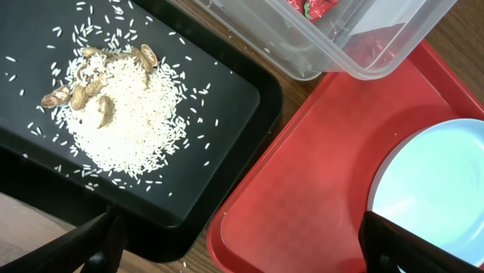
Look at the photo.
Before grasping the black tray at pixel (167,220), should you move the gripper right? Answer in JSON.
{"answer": false}

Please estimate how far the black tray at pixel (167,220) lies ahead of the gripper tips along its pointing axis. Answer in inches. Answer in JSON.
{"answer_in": 4.4}

